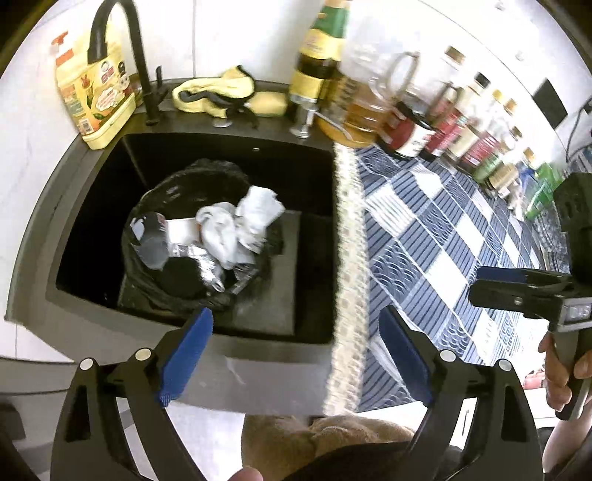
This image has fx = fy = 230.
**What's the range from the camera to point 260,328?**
40.1 centimetres.

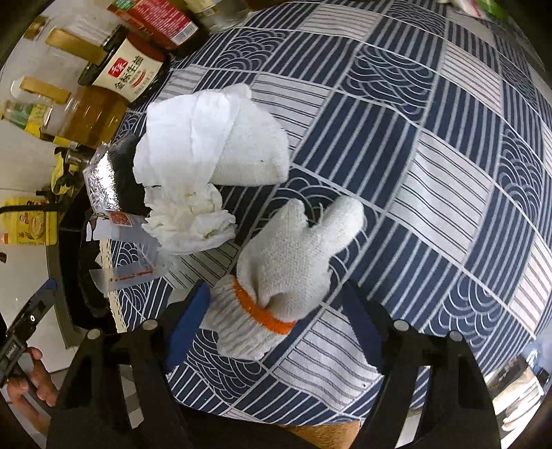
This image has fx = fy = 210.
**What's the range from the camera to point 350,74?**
13.2 centimetres.

